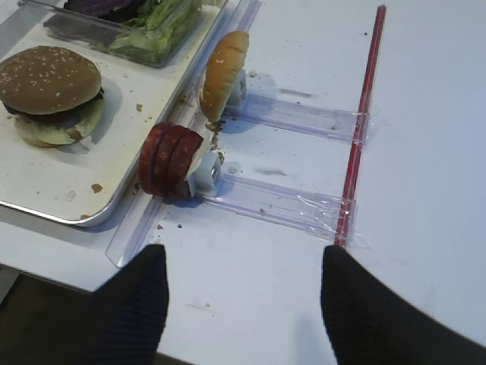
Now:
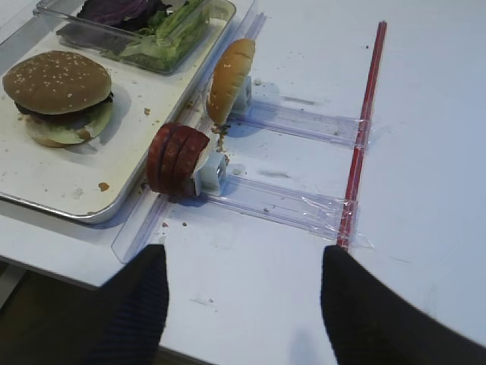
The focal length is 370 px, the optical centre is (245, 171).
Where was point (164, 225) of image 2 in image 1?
[159, 227]
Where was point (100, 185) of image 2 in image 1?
[93, 186]
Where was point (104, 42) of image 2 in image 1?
[93, 33]
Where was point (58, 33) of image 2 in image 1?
[45, 24]
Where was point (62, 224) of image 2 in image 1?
[55, 228]
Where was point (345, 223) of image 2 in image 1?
[342, 223]
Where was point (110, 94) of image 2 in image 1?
[100, 91]
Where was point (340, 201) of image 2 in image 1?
[337, 199]
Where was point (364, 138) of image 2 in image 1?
[362, 132]
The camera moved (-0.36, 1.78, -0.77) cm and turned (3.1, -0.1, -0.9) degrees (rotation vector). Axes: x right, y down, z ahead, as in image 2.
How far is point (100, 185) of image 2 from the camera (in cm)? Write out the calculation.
In image 1: (93, 186)
Lens distortion: small
With the camera's turn undone = (93, 186) rotated by (-3.1, 0.1, 0.9) degrees = (93, 204)
Parallax in y = 204 − 185 = 19 px
Pixels from centre = 204 − 171 = 33 px
Depth = (focal length × move down − pixels from centre × move ahead) ÷ parallax = (370 × 1.78 − 33 × (-0.77)) ÷ 19 = (658.6 − (-25.41)) ÷ 19 = 684.01 ÷ 19 = 36.0 cm
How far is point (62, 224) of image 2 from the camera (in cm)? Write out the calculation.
In image 1: (55, 228)
Lens distortion: small
With the camera's turn undone = (55, 228) rotated by (-3.1, 0.1, 0.9) degrees = (53, 246)
Parallax in y = 246 − 224 = 22 px
Pixels from centre = 246 − 171 = 75 px
Depth = (focal length × move down − pixels from centre × move ahead) ÷ parallax = (370 × 1.78 − 75 × (-0.77)) ÷ 22 = (658.6 − (-57.75)) ÷ 22 = 716.35 ÷ 22 = 32.6 cm
